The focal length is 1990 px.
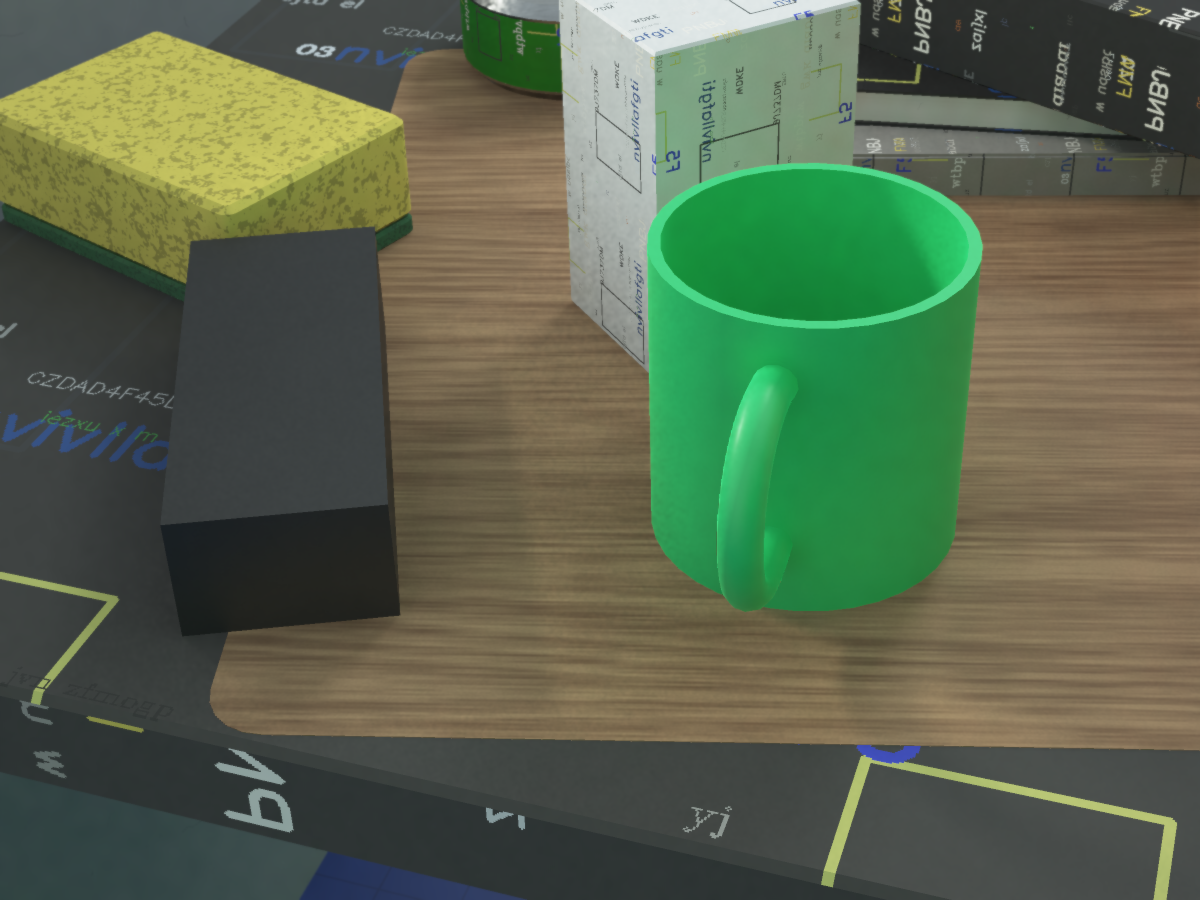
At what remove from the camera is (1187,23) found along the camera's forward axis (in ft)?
1.873

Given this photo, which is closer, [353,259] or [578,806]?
[578,806]

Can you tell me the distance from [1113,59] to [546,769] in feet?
0.974

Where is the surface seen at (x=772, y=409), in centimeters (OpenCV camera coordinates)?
(3.6, -0.8, 41.2)

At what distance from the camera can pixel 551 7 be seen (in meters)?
0.670

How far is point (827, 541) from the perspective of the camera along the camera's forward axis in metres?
0.451

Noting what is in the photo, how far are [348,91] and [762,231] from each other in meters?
0.261

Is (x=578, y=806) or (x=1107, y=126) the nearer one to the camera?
(x=578, y=806)

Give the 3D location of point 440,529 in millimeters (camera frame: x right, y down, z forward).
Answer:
(-40, 20, 493)

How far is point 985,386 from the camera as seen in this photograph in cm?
53.8

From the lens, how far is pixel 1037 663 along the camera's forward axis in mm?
447

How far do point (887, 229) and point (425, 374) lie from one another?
0.141 m

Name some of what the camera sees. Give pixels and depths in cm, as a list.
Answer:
- mug (809, 380): 42.6 cm
- block (281, 436): 47.0 cm

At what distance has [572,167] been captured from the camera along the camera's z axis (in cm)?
55.0

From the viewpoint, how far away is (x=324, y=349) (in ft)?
1.644

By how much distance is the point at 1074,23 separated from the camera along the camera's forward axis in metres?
0.593

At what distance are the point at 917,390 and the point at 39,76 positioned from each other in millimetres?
555

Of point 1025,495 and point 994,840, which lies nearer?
point 994,840
